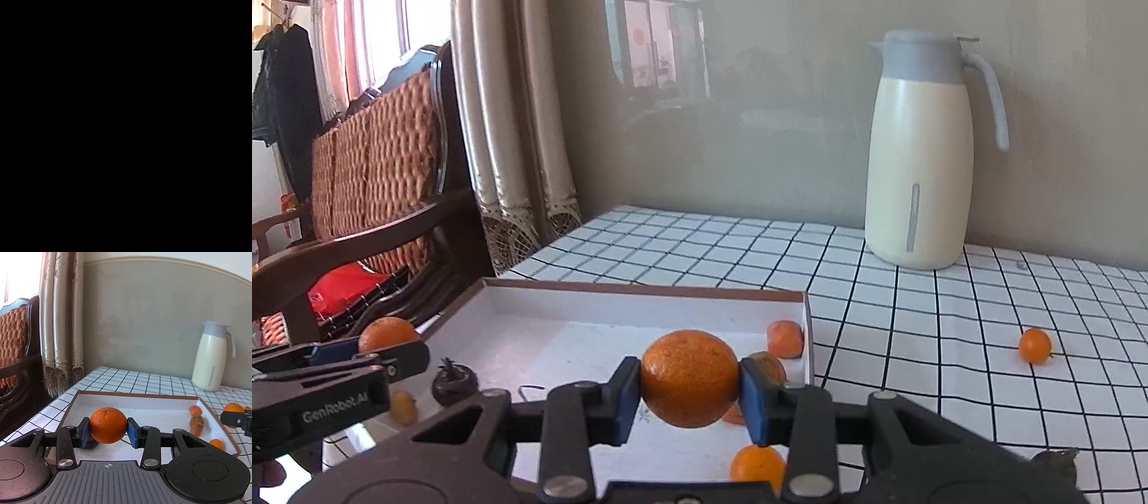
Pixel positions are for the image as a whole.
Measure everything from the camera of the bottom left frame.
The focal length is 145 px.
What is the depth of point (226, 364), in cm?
50.2
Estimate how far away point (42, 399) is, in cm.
73.2
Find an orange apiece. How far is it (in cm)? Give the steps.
Location: (108, 425)
Opposite edges: (108, 407), (108, 444)
Apparent size = 444 − 407 = 37 px
Actual size ≈ 3.6 cm
Depth = focal length × actual size / apparent size = 145 × 3.6 / 37 = 14.1 cm
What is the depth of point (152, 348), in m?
0.605
